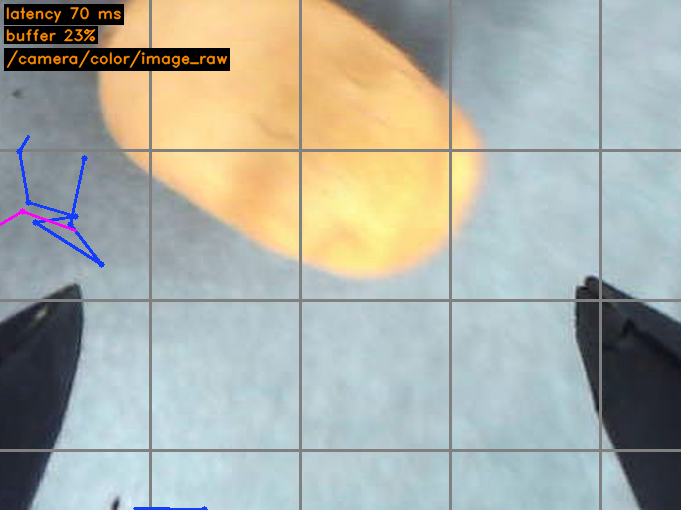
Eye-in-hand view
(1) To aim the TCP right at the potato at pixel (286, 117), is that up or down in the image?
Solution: Up.
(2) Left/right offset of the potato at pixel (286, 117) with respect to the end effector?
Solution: 9 mm to the left.
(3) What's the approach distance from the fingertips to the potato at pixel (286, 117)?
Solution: 44 mm.
